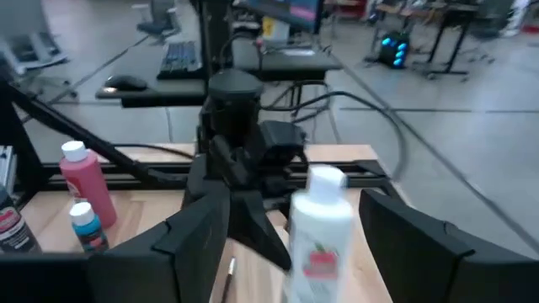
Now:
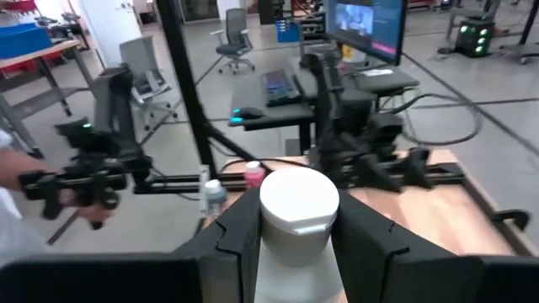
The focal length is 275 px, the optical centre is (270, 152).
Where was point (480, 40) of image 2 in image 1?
[398, 54]
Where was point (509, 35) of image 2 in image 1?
[420, 54]
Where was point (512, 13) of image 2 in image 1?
[423, 35]
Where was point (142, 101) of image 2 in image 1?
[23, 71]
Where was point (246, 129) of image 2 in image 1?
[124, 104]
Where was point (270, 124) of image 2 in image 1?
[159, 102]
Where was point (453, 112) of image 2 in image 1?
[374, 116]
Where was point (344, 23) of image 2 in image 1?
out of view
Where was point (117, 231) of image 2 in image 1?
out of view
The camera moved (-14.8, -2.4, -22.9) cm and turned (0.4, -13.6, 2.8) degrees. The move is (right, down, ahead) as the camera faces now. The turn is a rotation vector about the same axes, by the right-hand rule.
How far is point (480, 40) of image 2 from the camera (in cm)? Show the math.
Match in image 1: (398, 54)
Lens distortion: small
Without the rotation = (398, 54) rotated by (-0.4, 13.6, -2.8) degrees = (483, 32)
Parallax in y = 32 - 40 = -8 px, too small to triangulate
Estimated depth: about 409.2 cm
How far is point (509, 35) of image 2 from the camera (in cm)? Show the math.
Match in image 1: (420, 54)
Lens distortion: small
Without the rotation = (420, 54) rotated by (-0.4, 13.6, -2.8) degrees = (512, 28)
Parallax in y = 28 - 35 = -7 px, too small to triangulate
Estimated depth: about 437.8 cm
